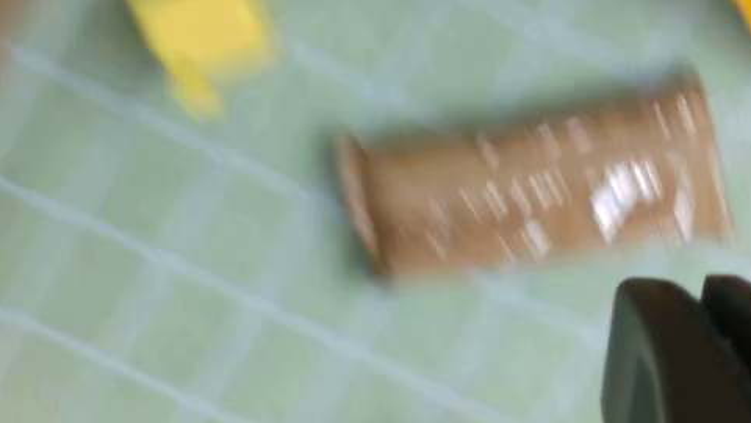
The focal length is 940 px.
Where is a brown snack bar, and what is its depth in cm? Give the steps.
Position in the image: (621, 173)
Edge pixels: (354, 219), (716, 156)
Size in the image = √((716 − 354)² + (219 − 156)²) = 367 px
Real size ≈ 12.8 cm
Distance from the camera = focal length × real size / size in the image = 940 × 12.8 / 367 = 32.8 cm
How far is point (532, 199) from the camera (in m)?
0.327
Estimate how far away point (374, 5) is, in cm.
33.5
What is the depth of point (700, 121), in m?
0.327
